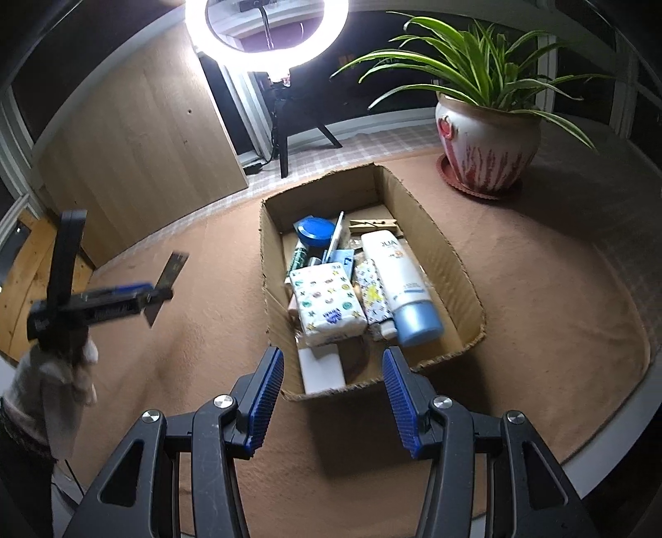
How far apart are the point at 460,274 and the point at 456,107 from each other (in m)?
0.221

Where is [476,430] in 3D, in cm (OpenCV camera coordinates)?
(4.8, 4.8, 6.5)

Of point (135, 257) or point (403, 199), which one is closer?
point (403, 199)

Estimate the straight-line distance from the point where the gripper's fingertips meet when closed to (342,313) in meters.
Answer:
0.092

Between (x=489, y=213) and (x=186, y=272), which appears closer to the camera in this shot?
(x=489, y=213)

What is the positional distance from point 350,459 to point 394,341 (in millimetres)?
120

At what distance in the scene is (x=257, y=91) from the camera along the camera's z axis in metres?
0.413

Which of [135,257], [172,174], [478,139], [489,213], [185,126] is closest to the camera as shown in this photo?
[478,139]

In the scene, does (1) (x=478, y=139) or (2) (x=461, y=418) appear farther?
(1) (x=478, y=139)

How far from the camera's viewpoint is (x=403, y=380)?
0.289ft

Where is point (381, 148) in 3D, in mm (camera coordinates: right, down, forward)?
(102, -287, 469)

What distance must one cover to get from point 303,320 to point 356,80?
1.928ft

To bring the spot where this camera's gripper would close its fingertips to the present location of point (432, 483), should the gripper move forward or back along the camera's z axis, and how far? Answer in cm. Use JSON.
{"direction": "back", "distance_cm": 8.2}

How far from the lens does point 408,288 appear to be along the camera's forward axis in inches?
9.04

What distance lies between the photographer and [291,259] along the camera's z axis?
32.8 centimetres

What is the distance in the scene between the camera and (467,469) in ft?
0.151

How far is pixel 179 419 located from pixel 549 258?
39.2 centimetres

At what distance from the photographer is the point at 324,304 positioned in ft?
0.739

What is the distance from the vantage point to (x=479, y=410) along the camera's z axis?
18.5cm

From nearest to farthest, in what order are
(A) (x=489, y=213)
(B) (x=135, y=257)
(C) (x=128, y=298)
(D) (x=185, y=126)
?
1. (C) (x=128, y=298)
2. (A) (x=489, y=213)
3. (D) (x=185, y=126)
4. (B) (x=135, y=257)

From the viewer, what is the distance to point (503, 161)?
248 mm

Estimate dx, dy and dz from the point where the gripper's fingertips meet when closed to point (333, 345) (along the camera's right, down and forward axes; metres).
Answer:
(0.000, 0.016, 0.095)

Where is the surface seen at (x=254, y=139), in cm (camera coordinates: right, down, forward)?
(-18.4, -34.7, 51.0)

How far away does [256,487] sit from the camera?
0.186 meters

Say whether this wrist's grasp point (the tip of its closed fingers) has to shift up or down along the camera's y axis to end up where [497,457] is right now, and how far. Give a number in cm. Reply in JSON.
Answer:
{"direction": "down", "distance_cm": 1.9}

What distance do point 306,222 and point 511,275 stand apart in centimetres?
26.6

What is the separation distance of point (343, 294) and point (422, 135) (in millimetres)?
463
